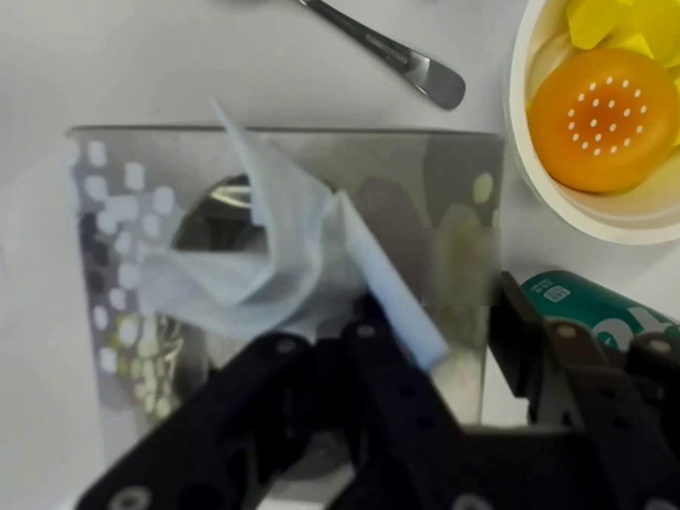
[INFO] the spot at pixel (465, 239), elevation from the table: 14.1 centimetres
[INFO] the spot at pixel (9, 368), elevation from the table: 0.0 centimetres
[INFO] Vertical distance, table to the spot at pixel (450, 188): 14.0 centimetres
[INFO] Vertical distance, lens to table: 28.3 centimetres
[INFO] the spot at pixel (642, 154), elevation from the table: 4.6 centimetres
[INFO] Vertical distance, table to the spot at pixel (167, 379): 12.6 centimetres
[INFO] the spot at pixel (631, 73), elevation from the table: 4.2 centimetres
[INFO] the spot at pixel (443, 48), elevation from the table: 0.0 centimetres
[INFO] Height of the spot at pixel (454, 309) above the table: 14.2 centimetres
